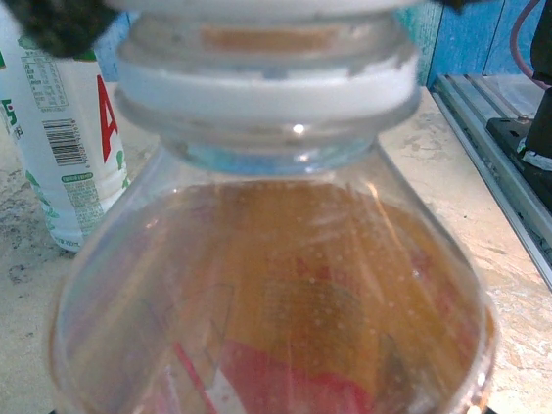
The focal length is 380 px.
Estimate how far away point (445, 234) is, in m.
0.284
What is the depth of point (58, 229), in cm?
26.1
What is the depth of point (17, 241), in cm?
29.1
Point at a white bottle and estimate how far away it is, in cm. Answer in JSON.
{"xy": [56, 128], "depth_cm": 21.8}
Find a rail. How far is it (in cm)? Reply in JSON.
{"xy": [516, 176], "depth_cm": 35.2}
